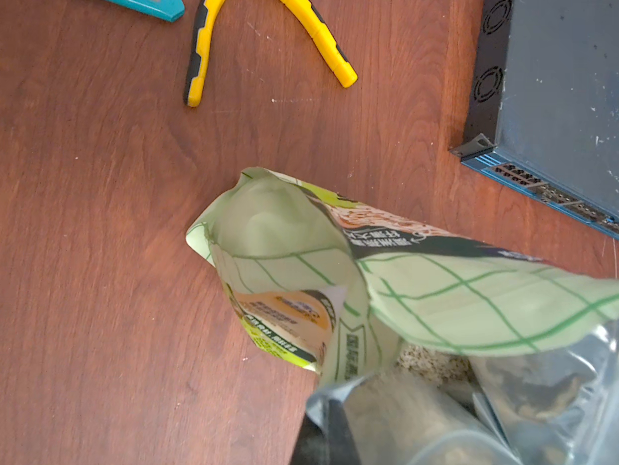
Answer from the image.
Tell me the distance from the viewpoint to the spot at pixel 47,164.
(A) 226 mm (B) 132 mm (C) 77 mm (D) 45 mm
A
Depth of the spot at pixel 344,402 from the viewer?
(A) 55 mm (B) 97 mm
B
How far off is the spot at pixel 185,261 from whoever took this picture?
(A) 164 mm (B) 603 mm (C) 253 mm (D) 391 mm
C
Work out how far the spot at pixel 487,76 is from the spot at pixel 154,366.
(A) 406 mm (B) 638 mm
A
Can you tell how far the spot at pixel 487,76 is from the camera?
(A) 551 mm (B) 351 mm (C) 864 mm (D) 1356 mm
B
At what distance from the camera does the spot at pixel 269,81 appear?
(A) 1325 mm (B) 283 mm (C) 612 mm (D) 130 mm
B
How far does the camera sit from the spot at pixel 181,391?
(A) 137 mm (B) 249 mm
B
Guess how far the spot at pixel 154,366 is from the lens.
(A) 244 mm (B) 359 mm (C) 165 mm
A
